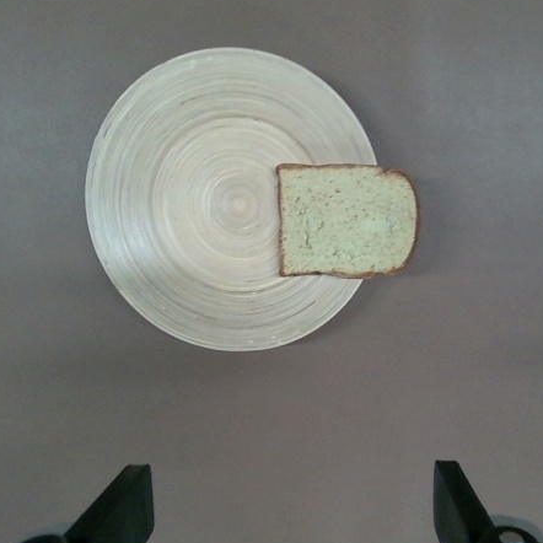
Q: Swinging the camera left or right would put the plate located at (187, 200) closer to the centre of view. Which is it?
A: left
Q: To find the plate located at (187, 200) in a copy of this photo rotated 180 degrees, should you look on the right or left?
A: right
